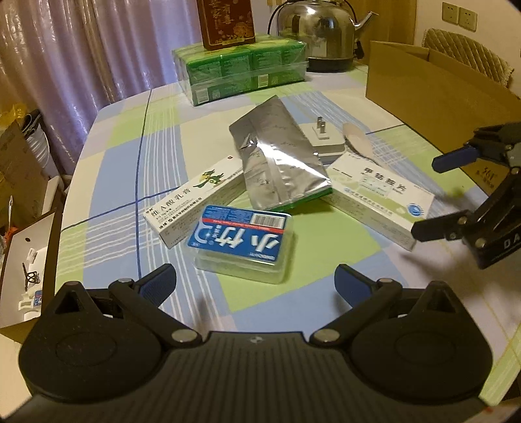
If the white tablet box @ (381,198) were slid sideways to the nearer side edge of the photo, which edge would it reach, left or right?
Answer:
right
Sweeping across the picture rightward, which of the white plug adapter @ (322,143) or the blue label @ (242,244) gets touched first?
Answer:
the blue label
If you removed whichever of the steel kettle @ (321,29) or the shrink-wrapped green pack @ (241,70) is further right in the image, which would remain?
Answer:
the shrink-wrapped green pack
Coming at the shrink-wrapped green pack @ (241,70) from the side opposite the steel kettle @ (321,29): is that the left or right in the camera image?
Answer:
left
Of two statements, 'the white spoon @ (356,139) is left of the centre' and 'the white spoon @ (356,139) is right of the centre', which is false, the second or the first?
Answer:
the first
